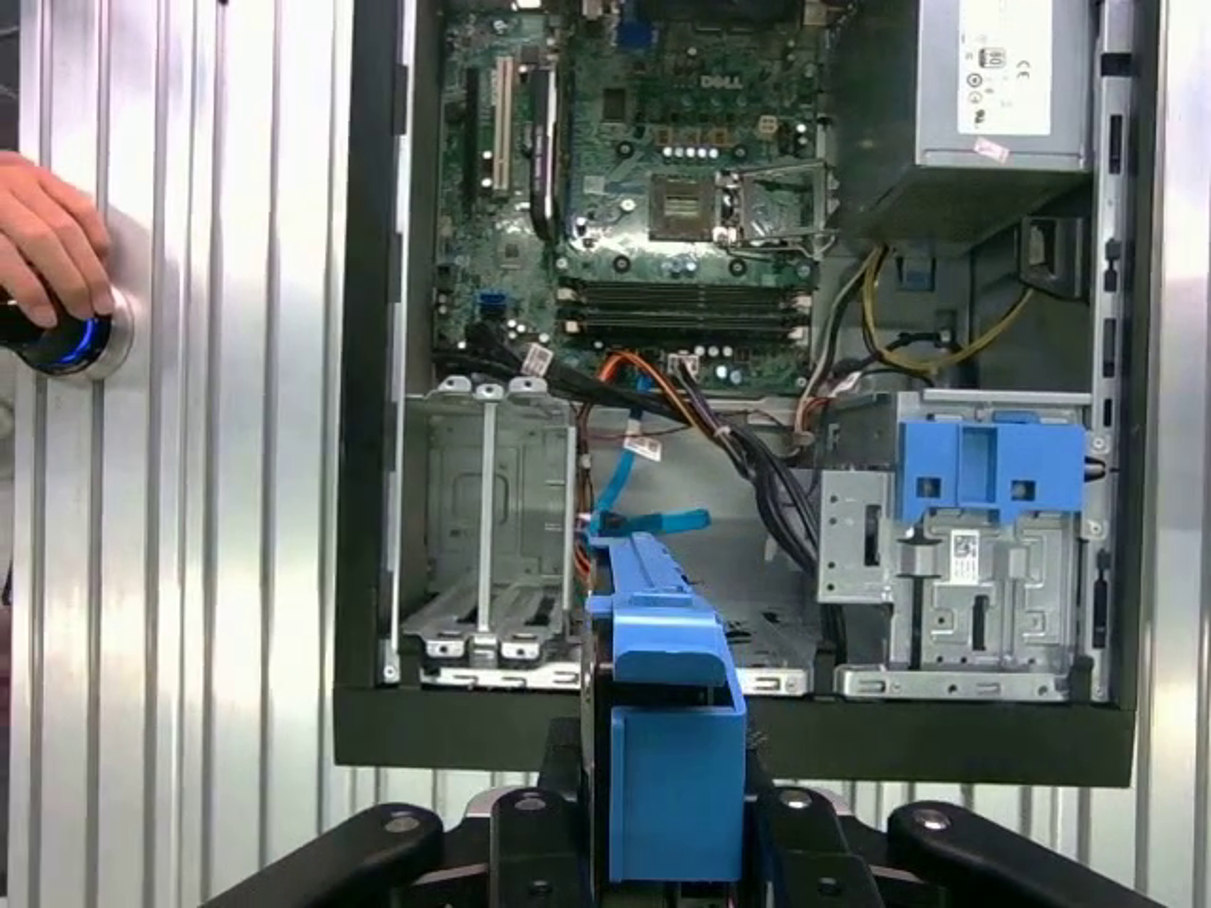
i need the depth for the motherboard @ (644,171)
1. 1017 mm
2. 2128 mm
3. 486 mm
3.

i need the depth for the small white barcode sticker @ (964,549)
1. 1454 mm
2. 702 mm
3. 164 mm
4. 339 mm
4.

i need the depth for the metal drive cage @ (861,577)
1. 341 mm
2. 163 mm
1.

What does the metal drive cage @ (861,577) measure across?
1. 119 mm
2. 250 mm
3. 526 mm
1.

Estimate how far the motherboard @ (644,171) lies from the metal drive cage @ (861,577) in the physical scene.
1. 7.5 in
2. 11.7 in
2.

